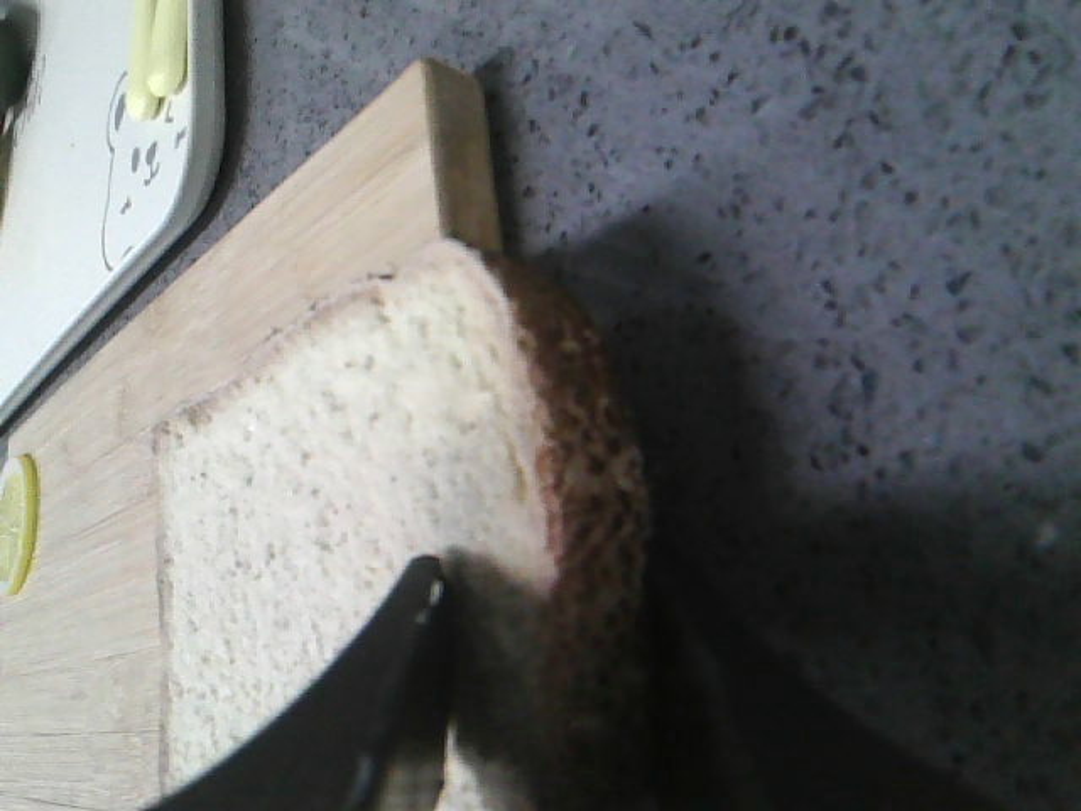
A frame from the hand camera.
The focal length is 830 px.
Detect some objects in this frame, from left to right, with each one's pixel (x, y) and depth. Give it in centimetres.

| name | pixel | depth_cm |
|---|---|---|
| wooden cutting board | [81, 653] | 27.8 |
| white cutting board | [95, 195] | 37.7 |
| bread slice | [455, 404] | 11.9 |

